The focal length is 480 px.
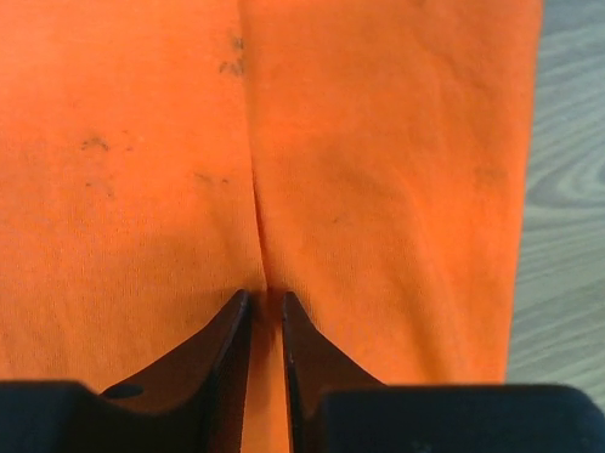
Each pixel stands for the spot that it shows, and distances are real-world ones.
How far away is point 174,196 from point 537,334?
148 millimetres

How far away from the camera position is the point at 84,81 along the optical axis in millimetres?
123

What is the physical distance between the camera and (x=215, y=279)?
0.480ft

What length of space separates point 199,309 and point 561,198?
5.20 inches

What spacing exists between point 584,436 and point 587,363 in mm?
200

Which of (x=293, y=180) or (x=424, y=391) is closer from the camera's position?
(x=424, y=391)

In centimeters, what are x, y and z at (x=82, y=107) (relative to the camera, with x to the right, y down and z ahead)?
(-5.8, -3.1, 12.4)

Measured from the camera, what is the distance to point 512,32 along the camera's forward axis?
14.7 cm

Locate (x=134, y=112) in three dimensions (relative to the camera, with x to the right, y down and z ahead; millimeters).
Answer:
(-46, -31, 128)

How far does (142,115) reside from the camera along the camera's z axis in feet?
0.424

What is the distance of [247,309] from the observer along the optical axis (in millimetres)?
135

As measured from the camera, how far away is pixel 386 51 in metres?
0.142

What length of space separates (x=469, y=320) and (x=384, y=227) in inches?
1.98

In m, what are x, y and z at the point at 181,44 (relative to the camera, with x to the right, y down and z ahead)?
(-0.032, -0.049, 0.128)

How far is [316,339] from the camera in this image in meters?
0.103

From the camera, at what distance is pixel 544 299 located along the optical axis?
0.183 meters

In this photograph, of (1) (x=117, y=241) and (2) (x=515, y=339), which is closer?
(1) (x=117, y=241)

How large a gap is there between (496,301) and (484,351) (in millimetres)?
20

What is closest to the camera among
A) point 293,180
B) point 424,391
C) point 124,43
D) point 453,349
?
point 424,391

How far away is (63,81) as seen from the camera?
4.79 inches

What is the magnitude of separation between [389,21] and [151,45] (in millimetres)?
67

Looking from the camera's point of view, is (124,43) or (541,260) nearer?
(124,43)

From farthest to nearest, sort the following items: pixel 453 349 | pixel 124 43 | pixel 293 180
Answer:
pixel 453 349, pixel 293 180, pixel 124 43
